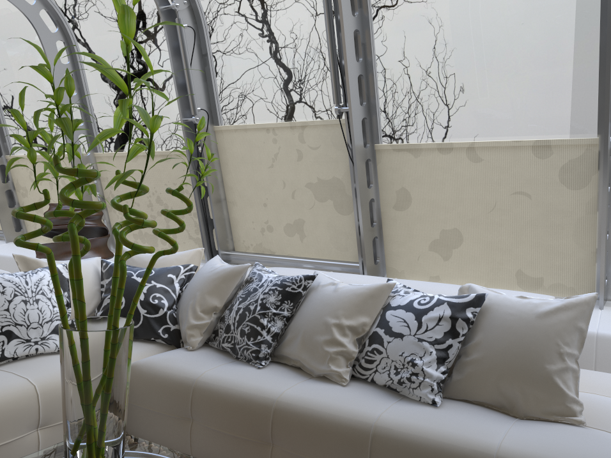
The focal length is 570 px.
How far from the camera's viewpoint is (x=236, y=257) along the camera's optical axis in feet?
16.4

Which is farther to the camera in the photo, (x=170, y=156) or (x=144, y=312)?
(x=170, y=156)

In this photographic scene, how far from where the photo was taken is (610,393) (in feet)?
8.52

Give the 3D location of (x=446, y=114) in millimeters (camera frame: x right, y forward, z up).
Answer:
(947, 3807, 773)

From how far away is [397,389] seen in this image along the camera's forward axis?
98.0 inches

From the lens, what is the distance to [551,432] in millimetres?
2090

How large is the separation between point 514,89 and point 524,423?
2160 millimetres

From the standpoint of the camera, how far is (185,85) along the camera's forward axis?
4.63 m

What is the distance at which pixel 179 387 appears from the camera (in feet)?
8.85

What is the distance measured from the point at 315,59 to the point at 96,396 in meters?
3.22

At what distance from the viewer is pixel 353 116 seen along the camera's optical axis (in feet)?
12.6

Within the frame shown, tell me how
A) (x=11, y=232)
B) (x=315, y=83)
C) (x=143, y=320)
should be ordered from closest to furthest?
(x=143, y=320), (x=315, y=83), (x=11, y=232)

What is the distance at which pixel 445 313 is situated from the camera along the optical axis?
2483 mm

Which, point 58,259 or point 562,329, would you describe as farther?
point 58,259

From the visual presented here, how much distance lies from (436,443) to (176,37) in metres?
3.68

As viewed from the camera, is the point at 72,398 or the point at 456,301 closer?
the point at 72,398

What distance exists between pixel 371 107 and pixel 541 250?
4.93 feet

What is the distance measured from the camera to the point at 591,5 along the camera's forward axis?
3200 mm

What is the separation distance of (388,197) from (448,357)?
1881mm

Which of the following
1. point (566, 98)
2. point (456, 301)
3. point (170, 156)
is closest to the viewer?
point (456, 301)

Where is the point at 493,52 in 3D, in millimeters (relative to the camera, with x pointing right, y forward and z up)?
(1176, 3539, 1103)

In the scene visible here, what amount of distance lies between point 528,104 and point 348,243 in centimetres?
166

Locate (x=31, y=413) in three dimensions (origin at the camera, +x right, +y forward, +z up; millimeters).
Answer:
(-1188, 2459, -801)
